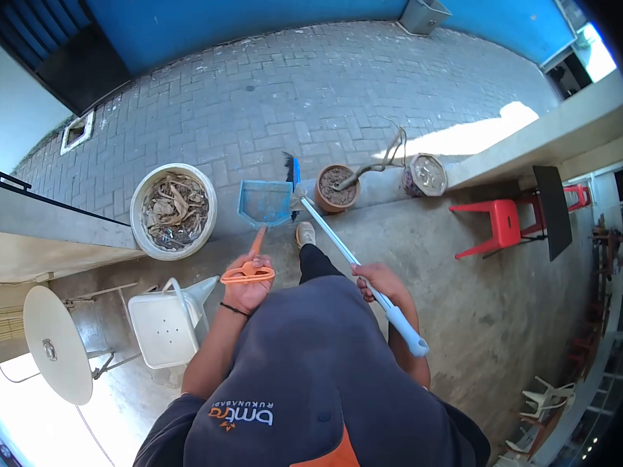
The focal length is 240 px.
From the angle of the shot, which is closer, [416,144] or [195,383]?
[195,383]

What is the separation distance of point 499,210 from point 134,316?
2102 millimetres

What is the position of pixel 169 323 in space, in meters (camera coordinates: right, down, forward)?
(-0.606, 0.391, 0.855)

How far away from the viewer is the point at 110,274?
1.23m

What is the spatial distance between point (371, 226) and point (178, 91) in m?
1.91

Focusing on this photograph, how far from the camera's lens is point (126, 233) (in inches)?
36.96

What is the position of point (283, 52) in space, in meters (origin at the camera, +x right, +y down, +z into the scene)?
(-0.224, -1.722, 1.807)

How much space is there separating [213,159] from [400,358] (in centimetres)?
165.1

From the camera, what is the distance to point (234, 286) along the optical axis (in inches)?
16.98

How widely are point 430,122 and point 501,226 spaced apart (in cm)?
136.3

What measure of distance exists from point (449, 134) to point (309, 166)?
1607mm

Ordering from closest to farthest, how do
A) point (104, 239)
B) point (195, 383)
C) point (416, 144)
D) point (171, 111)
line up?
point (195, 383)
point (104, 239)
point (171, 111)
point (416, 144)

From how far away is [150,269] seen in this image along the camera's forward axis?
123.6 cm

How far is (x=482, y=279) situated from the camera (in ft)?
5.36

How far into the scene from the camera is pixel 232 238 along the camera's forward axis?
146.6cm

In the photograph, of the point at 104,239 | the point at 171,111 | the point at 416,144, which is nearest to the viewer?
the point at 104,239

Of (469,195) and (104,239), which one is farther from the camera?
(469,195)

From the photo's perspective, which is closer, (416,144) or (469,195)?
(469,195)

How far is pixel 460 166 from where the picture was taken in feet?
4.38

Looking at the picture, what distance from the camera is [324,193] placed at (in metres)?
1.34

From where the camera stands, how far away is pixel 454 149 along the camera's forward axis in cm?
194.5

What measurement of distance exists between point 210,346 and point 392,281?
1.192ft

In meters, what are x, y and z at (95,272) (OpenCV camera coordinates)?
(-1.601, 0.290, 1.235)
